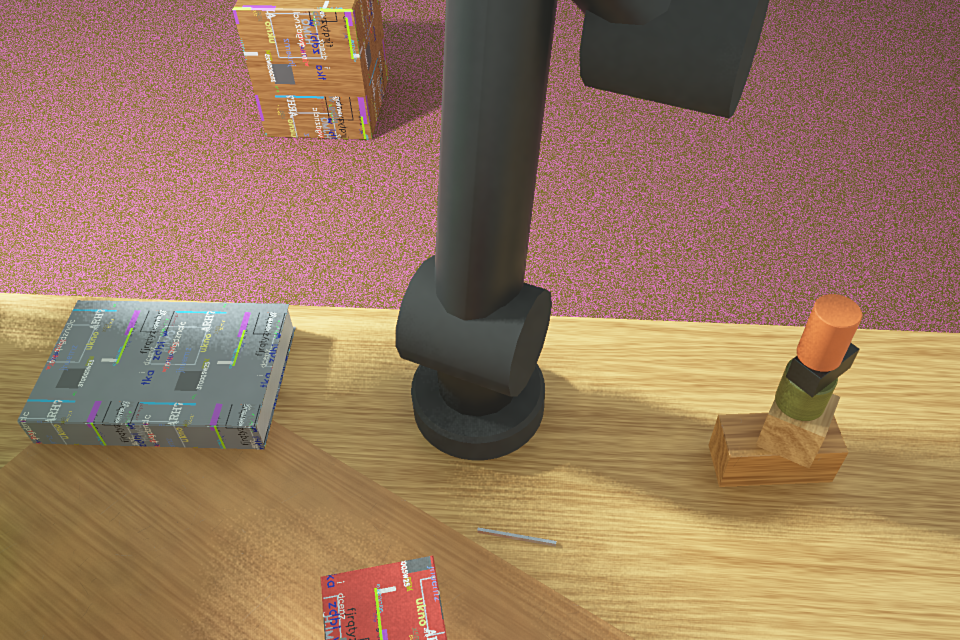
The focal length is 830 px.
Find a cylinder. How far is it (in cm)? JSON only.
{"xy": [828, 332], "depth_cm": 57.4}
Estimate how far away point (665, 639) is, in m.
0.63
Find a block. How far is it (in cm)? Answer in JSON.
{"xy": [762, 463], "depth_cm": 68.7}
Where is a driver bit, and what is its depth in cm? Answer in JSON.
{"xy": [517, 537], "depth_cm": 68.3}
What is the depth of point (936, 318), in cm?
183.4
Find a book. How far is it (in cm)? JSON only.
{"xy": [162, 375], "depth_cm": 76.5}
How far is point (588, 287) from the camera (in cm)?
192.3
